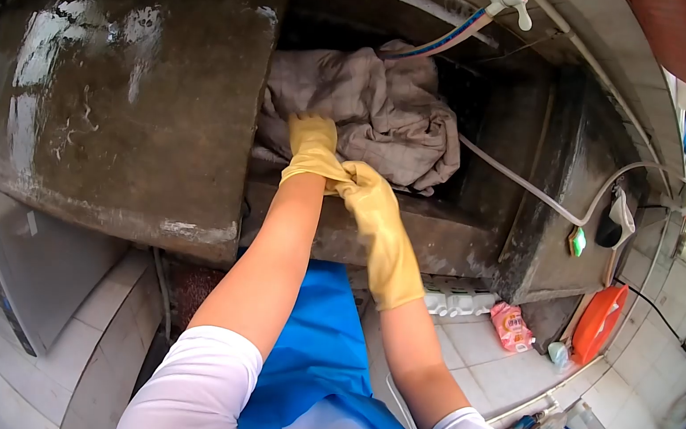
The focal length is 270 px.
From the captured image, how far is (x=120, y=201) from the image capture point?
14.31 inches

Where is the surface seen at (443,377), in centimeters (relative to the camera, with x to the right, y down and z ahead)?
(13.0, 21.4, 29.3)

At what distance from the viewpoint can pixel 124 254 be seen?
2.978 ft

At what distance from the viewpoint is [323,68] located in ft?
1.916

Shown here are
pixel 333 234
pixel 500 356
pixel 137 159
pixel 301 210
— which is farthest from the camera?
pixel 500 356

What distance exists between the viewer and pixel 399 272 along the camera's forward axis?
363 mm

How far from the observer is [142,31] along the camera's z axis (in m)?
0.280

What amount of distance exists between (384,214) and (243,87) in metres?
0.286

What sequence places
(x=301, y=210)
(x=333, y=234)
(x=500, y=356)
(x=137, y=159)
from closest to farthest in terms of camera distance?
1. (x=301, y=210)
2. (x=137, y=159)
3. (x=333, y=234)
4. (x=500, y=356)

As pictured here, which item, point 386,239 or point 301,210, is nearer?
point 301,210

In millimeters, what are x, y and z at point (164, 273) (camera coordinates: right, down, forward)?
(-905, 318, 1152)

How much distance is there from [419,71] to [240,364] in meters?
0.712

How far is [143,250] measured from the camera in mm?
1022

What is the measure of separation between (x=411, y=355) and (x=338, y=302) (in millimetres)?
366

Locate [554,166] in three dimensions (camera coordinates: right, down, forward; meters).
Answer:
(0.495, -0.101, 0.489)

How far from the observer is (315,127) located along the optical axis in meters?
0.469

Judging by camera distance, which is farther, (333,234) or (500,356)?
(500,356)

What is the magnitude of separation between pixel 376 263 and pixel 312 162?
169mm

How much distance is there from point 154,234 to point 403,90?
2.141ft

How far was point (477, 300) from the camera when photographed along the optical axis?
1312 millimetres

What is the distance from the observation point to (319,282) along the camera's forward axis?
2.393ft

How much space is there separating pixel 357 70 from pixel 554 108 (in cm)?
50.6

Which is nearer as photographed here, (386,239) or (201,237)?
(386,239)
